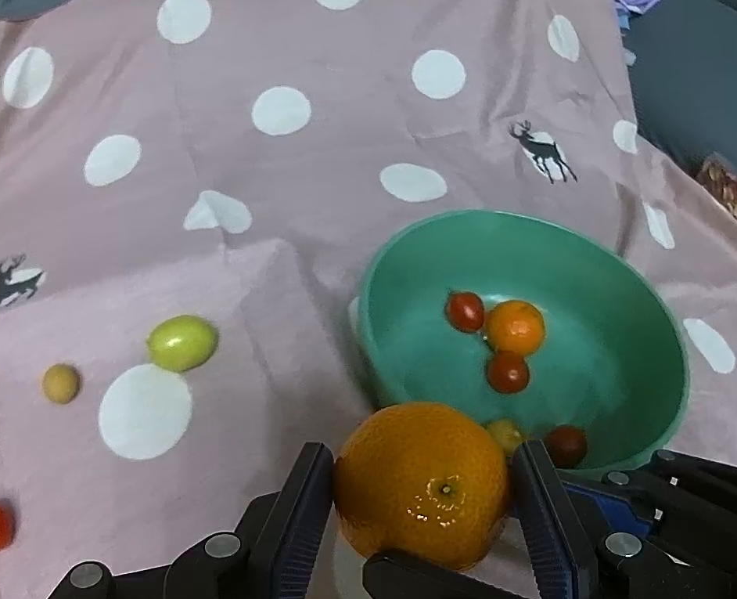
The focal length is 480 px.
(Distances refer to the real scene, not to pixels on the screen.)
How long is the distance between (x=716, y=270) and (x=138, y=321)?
0.625 m

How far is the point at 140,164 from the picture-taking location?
0.460 m

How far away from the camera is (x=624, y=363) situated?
0.310 metres

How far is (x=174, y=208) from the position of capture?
0.419 m

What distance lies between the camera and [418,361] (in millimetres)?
326

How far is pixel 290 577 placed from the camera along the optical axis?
0.076m

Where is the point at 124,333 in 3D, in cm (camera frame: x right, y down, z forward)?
(-17.9, 2.2, 31.9)

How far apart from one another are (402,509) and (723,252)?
645 mm

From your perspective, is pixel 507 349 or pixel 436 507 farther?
pixel 507 349

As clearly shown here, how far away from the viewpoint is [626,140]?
60.4 centimetres

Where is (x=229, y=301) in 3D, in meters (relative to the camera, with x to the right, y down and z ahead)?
(-0.102, 0.001, 0.343)

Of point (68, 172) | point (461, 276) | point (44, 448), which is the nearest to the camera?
point (44, 448)

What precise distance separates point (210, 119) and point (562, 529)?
0.541m

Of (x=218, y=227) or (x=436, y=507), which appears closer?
(x=436, y=507)

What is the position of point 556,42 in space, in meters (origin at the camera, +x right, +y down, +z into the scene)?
(0.241, -0.351, 0.547)

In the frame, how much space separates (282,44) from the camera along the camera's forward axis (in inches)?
20.88

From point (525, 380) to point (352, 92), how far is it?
413 mm

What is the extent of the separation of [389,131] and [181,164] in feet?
0.776

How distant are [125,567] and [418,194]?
0.404 metres

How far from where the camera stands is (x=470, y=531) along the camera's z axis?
96mm

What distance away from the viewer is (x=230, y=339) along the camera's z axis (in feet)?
1.072

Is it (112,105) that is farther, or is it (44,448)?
(112,105)

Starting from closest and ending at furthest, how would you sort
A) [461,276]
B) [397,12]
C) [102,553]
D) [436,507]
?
[436,507] → [102,553] → [461,276] → [397,12]
